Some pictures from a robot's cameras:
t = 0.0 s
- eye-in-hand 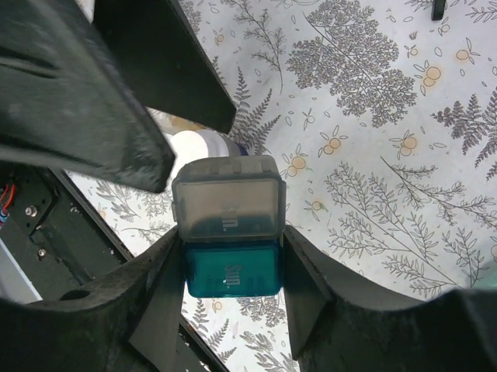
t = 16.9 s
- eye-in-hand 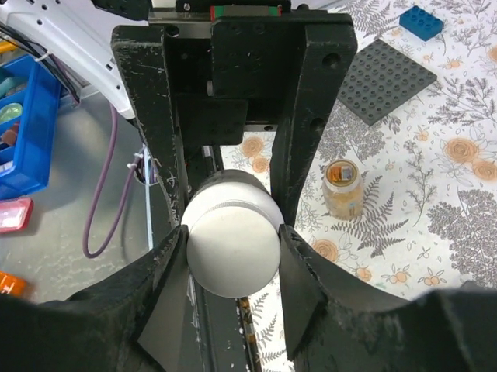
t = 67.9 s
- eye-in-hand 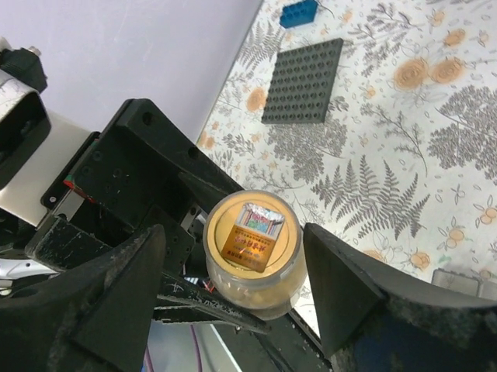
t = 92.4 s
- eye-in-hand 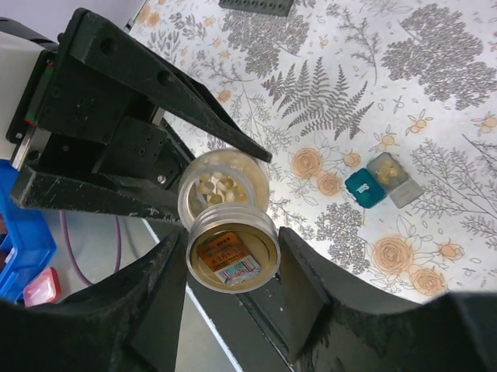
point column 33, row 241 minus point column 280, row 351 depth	57.0 cm
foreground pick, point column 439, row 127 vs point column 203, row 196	point column 203, row 196
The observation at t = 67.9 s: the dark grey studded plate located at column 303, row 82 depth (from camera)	53.3 cm
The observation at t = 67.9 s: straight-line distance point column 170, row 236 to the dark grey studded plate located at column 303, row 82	39.7 cm
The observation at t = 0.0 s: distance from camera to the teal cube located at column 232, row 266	12.4 cm
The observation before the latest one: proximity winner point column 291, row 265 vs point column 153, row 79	point column 291, row 265
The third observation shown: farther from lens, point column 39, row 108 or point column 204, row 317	point column 204, row 317
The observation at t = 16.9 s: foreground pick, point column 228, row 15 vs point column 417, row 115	point column 228, row 15
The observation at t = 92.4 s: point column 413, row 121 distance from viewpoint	37.6 cm
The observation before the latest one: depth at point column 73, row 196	17.2 cm
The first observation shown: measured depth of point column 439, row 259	27.4 cm
